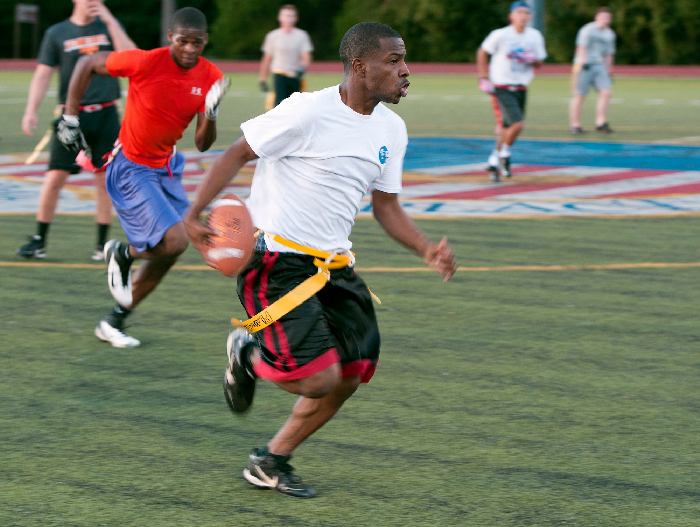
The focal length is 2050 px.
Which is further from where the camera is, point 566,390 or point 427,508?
point 566,390

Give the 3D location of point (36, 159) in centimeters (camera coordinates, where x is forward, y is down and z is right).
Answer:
(3078, -157, -470)

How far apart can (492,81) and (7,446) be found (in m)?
18.5

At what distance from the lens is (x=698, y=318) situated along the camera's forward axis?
46.9ft

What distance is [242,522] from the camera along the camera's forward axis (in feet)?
25.5

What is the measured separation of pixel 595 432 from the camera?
9.84 metres

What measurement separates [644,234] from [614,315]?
235 inches

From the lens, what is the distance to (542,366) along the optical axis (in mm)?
12016

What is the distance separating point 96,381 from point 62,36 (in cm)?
628

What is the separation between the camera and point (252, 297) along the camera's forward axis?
830cm

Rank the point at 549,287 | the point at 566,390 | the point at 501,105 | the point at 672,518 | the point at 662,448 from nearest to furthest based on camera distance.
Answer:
the point at 672,518 → the point at 662,448 → the point at 566,390 → the point at 549,287 → the point at 501,105

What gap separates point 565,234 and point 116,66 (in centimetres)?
854

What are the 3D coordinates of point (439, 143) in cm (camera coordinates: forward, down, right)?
(3550, -209, 155)

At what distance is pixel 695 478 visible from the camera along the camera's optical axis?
874 centimetres

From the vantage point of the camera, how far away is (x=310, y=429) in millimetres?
8352

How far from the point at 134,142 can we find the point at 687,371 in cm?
360

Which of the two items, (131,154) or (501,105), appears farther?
(501,105)

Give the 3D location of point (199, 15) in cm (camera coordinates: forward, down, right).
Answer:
(1233, -149, -91)

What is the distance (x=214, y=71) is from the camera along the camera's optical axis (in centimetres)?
1268

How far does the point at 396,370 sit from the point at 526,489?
344cm

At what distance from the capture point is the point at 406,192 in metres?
25.5

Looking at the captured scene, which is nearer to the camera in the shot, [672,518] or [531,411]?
[672,518]

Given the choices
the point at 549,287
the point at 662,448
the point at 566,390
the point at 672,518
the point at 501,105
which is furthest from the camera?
the point at 501,105
